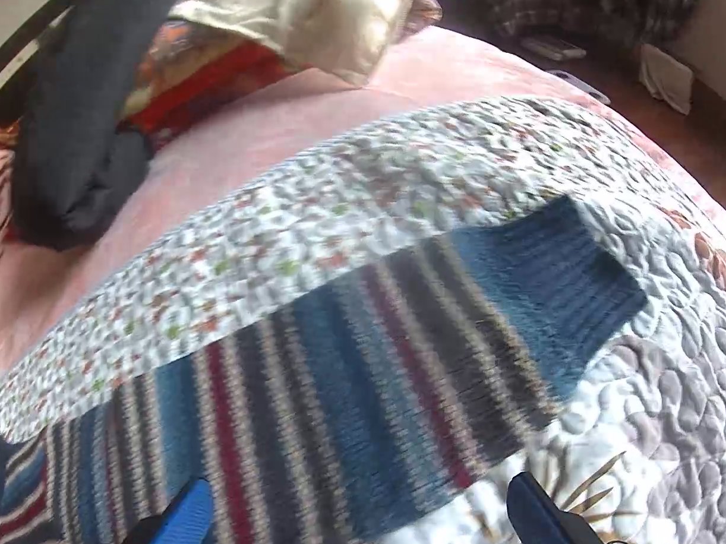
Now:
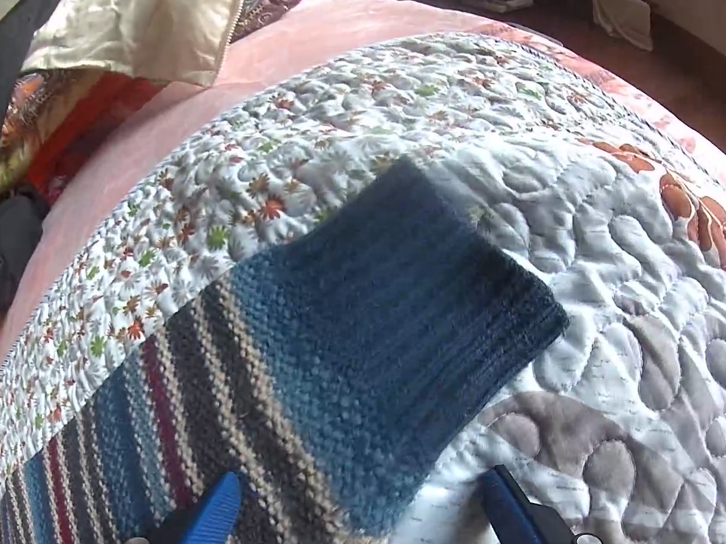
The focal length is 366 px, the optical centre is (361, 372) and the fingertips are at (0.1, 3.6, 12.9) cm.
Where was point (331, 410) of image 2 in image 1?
[537, 324]
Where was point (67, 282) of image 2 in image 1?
[222, 215]
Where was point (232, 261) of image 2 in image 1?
[437, 228]
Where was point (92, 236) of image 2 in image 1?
[251, 182]
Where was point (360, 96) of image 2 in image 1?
[512, 139]
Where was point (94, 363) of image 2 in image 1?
[280, 281]
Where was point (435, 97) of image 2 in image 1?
[562, 153]
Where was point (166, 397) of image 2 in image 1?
[390, 309]
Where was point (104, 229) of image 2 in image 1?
[270, 179]
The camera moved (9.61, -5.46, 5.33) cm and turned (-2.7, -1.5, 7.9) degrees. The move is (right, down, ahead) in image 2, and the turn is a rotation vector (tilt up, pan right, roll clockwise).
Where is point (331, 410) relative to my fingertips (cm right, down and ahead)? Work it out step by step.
Same point in image 1: (537, 324)
Lens distortion: too large to triangulate
Estimated depth ~ 11.2 cm
Right of the camera = (x - centre x) * depth / focal length = (331 - 361) * 11.2 / 366 = -0.9 cm
Down from the camera = (y - centre y) * depth / focal length = (410 - 372) * 11.2 / 366 = 1.2 cm
From the fingertips = (right, down, depth) - fingertips = (-0.9, 1.2, 11.2) - (0.1, 3.6, 12.9) = (-1.0, -2.4, -1.7) cm
Between the fingers? no
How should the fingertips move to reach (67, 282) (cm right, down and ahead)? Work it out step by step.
Same point in image 1: (222, 215)
Lens distortion: too large to triangulate
Estimated depth ~ 20.2 cm
Right of the camera ~ -22.1 cm
Down from the camera ~ -6.7 cm
From the fingertips = (right, down, depth) - fingertips = (-22.1, -6.7, 20.2) - (0.1, 3.6, 12.9) = (-22.2, -10.3, 7.3) cm
Between the fingers? no
